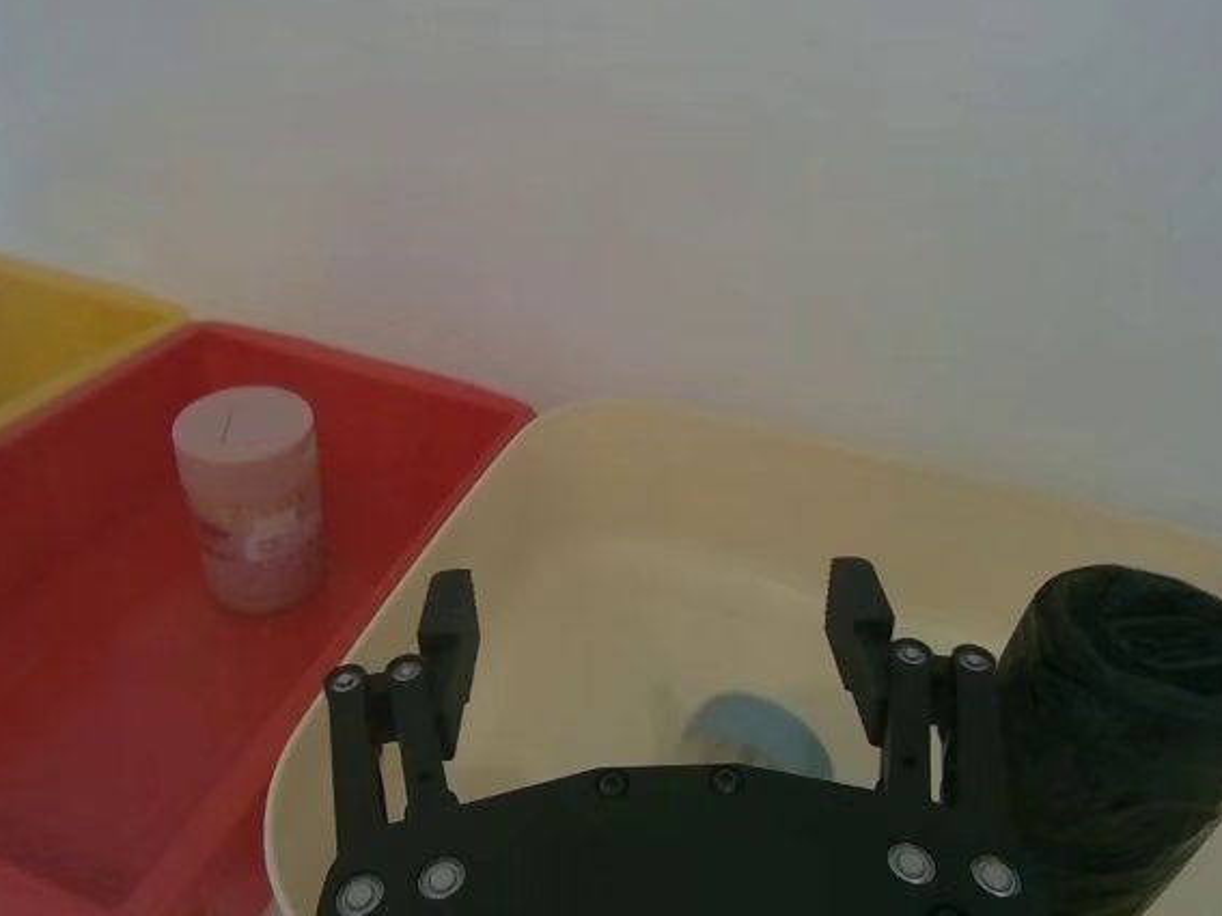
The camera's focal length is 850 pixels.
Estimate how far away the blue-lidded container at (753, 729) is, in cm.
31.7
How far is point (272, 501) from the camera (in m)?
0.308
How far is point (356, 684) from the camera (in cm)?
14.4
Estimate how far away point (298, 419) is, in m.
0.318
